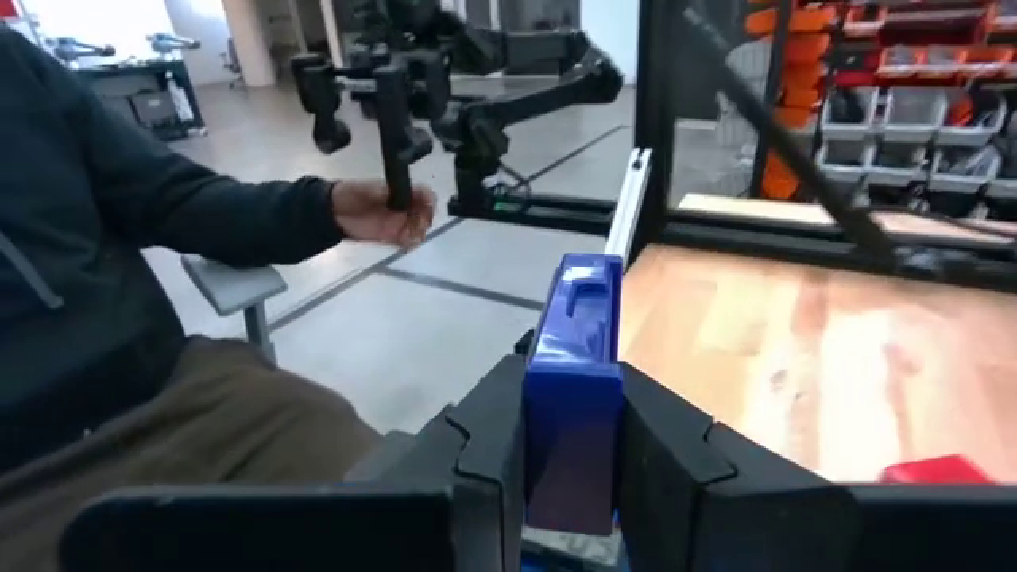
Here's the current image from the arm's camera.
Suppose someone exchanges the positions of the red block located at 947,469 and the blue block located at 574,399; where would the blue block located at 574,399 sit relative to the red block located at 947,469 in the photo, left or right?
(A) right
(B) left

A

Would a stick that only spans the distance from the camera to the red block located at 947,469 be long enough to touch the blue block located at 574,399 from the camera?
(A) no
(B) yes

B

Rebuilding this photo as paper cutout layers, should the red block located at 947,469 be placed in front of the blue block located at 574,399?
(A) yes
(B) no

B

